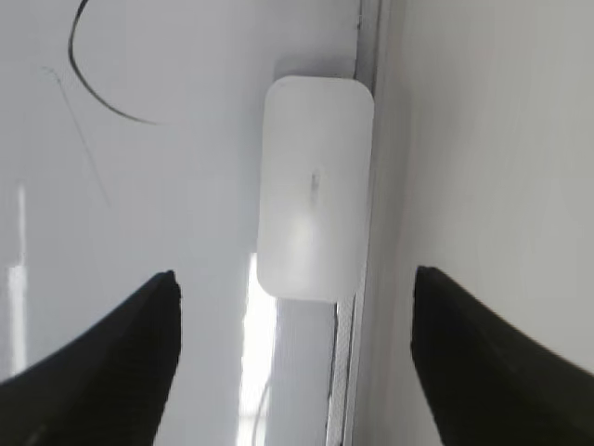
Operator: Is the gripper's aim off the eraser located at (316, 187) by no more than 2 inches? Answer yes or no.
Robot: yes
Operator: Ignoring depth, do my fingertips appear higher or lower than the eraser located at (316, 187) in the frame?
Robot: lower
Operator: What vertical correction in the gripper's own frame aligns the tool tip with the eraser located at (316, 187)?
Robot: down: 1.2 inches
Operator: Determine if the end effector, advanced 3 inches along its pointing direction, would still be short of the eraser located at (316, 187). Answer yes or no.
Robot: yes
